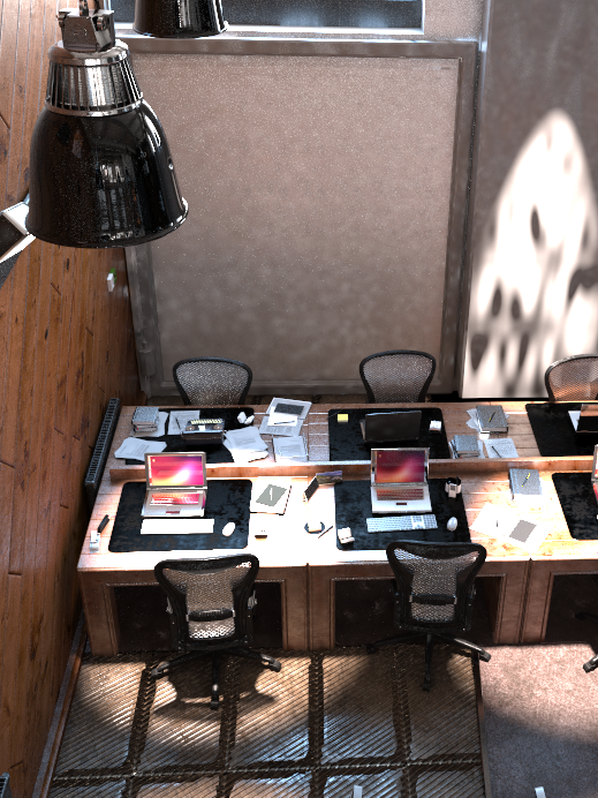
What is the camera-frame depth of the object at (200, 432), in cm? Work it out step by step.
Edge pixels: (182, 433), (223, 430)
Physical span across the line of sight ≈ 29.8 cm
Apparent span = sqrt((223 - 182)^2 + (433 - 430)^2) = 41 px
Focal length ≈ 1020 px
Distance from the camera = focal length * physical span / apparent span = 1020 * 29.8 / 41 = 741.4 cm
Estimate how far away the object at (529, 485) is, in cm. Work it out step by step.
Edge pixels: (510, 488), (548, 488)
Physical span across the line of sight ≈ 25.5 cm
Apparent span = 548 - 510 = 38 px
Distance from the camera = focal length * physical span / apparent span = 1020 * 25.5 / 38 = 684.5 cm
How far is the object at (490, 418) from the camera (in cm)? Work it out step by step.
Edge pixels: (467, 422), (507, 422)
Physical span across the line of sight ≈ 30.0 cm
Apparent span = 507 - 467 = 40 px
Distance from the camera = focal length * physical span / apparent span = 1020 * 30.0 / 40 = 765.0 cm
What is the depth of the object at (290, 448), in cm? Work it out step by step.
Edge pixels: (273, 448), (307, 448)
Physical span across the line of sight ≈ 23.8 cm
Apparent span = 307 - 273 = 34 px
Distance from the camera = focal length * physical span / apparent span = 1020 * 23.8 / 34 = 714.0 cm
